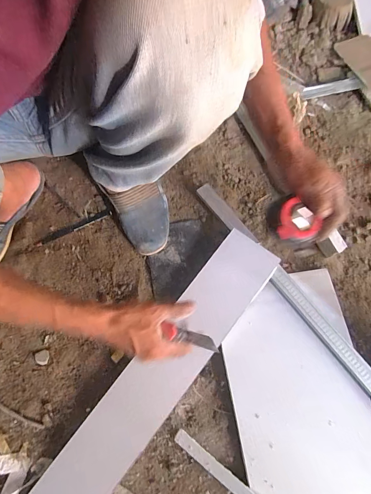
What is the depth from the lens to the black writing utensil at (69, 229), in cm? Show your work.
Opposite edges: (36, 243), (110, 211)
Actual size across the line of sight ≈ 16.1 cm
Size in pixels = √((110 − 36)² + (243 − 211)²) = 81 px
Focal length ≈ 290 px
Distance = focal length × actual size ÷ size in pixels = 290 × 16.1 ÷ 81 = 57.6 cm
